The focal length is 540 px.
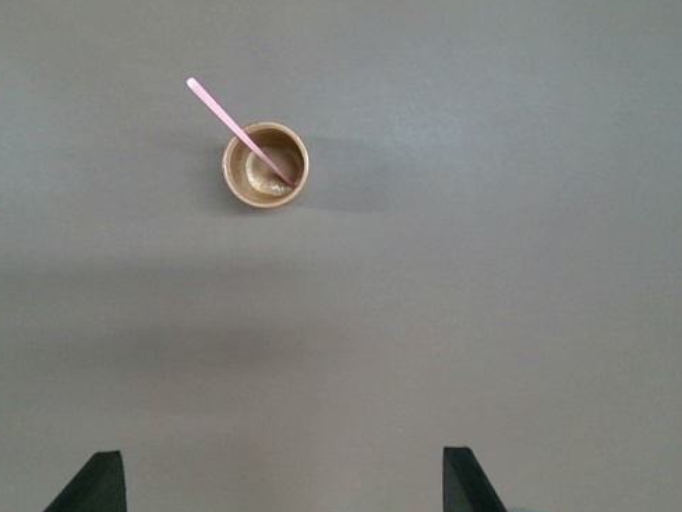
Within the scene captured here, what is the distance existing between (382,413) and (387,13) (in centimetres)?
47.5

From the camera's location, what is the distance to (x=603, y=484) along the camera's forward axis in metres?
0.70

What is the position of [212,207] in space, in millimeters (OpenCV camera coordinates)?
(-152, -58, 635)

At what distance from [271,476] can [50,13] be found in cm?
61.3

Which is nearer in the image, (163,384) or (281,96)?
(281,96)

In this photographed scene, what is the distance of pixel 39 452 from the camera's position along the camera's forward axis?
671 mm

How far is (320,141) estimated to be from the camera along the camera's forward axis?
24.71 inches

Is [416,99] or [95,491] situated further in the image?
[416,99]

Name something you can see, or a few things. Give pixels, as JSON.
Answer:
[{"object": "chopstick", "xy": [226, 120]}]

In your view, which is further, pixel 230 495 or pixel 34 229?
pixel 230 495

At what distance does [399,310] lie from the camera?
2.162 feet

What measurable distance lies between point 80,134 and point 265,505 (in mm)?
515

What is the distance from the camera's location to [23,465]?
0.67m

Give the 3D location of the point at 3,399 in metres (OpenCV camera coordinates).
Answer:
(-0.427, 0.182, 0.659)

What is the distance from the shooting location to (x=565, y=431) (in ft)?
2.25

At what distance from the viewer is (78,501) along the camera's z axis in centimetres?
12.0

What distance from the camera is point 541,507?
70.0 centimetres

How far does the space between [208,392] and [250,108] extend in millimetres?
350
